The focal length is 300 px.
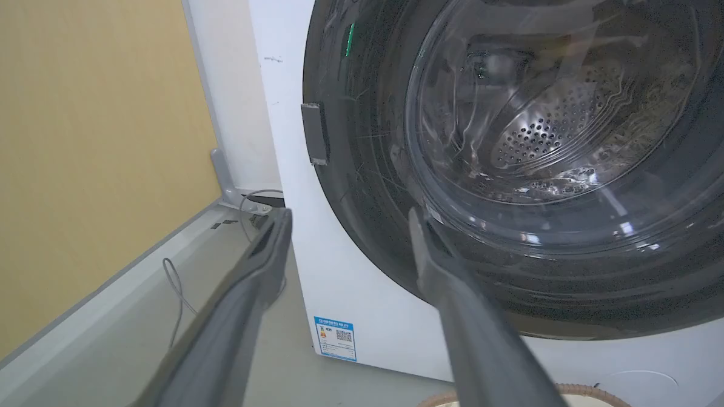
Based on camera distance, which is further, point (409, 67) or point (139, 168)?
point (139, 168)

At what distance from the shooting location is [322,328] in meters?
0.518

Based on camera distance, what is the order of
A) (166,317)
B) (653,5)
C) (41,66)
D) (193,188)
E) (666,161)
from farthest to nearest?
(193,188) → (166,317) → (41,66) → (666,161) → (653,5)

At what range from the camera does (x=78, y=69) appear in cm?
57.1

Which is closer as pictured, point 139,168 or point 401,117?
point 401,117

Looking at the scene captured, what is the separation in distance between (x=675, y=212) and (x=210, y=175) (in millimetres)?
1084

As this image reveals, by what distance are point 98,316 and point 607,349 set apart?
1010mm

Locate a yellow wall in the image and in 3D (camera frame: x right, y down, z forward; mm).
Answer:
[80,140], at (-599, -133, 596)

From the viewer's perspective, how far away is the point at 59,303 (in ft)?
1.953

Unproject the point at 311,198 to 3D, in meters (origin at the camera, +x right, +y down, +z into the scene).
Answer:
(-0.065, -0.006, 0.376)

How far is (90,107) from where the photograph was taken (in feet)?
1.982

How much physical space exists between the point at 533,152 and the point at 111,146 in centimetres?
84.6

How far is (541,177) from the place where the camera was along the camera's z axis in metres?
0.341

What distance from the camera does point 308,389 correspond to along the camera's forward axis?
543mm

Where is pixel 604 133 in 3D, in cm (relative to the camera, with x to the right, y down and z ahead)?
(25.2, -7.3, 30.5)

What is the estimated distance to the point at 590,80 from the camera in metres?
0.284

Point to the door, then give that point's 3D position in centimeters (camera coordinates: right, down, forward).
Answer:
[365, 171], at (0.3, -3.5, 31.8)

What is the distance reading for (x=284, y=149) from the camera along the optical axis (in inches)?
13.70

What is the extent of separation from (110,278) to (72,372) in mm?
209
